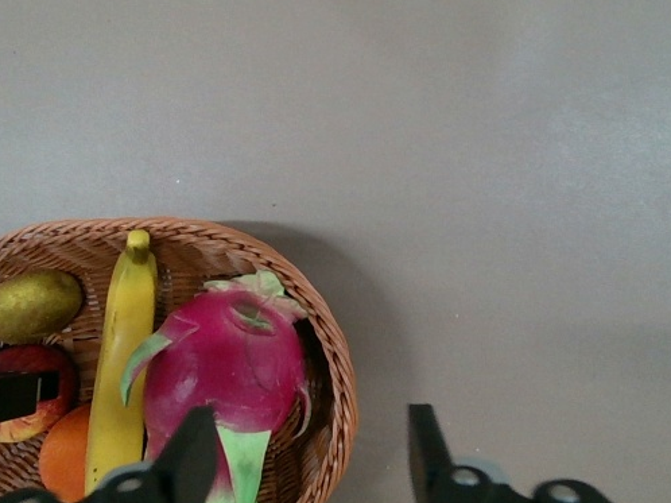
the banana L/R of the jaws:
Left
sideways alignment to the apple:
24cm left
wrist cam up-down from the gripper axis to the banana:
9cm down
